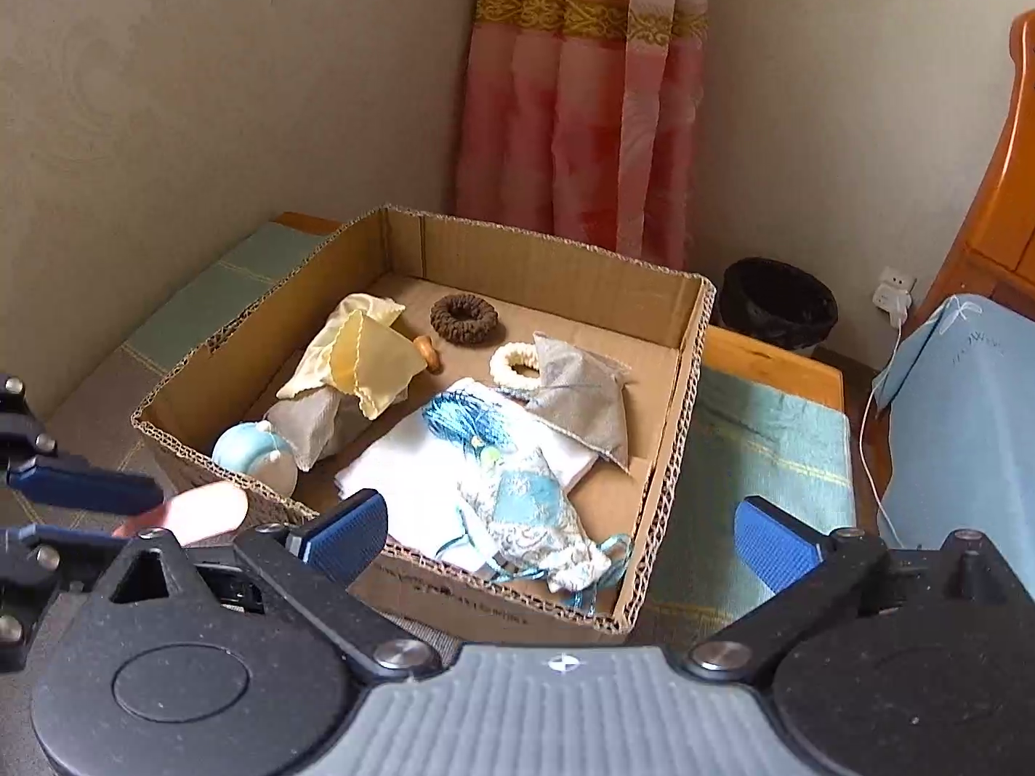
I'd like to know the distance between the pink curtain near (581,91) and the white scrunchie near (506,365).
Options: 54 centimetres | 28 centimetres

54 centimetres

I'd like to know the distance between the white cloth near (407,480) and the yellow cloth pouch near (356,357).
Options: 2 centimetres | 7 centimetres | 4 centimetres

7 centimetres

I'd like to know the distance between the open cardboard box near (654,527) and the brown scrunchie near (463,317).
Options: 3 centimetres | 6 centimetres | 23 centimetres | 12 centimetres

23 centimetres

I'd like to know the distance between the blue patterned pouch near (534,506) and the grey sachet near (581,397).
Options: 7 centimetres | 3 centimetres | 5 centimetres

7 centimetres

